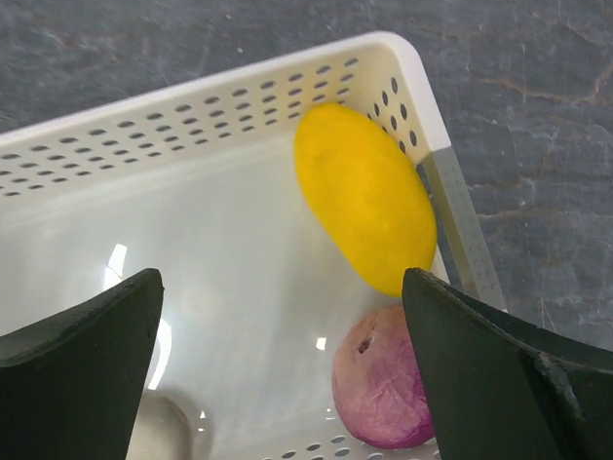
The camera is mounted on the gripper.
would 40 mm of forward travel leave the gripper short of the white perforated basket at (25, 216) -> yes
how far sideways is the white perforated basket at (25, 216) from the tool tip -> It's 167 mm to the left.
